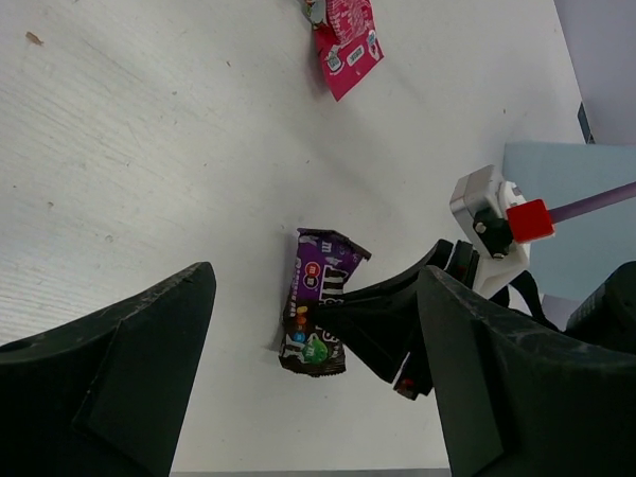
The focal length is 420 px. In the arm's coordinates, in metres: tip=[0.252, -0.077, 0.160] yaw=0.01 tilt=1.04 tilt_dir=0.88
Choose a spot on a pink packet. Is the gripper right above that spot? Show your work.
Pink packet: at (338, 10)
Spot straight below the gripper: (142, 227)
Error right in the picture ≈ 0.131 m
Error up in the picture ≈ 0.145 m
Picture right, in the arm's axes = (cos(yaw), sin(yaw)) = (cos(0.01), sin(0.01)) = (1.000, 0.010)
Picture up, in the arm's axes = (-sin(yaw), cos(yaw)) = (-0.010, 1.000)
Move = error right × picture right + error up × picture up = 0.131 × (1.000, 0.010) + 0.145 × (-0.010, 1.000) = (0.130, 0.146) m
New position = tip + move = (0.252, -0.077) + (0.130, 0.146) = (0.382, 0.069) m
Length of the move = √(0.130² + 0.146²) = 0.195 m
Lined up (within 0.02 m)? 0.195 ≥ 0.02, so no
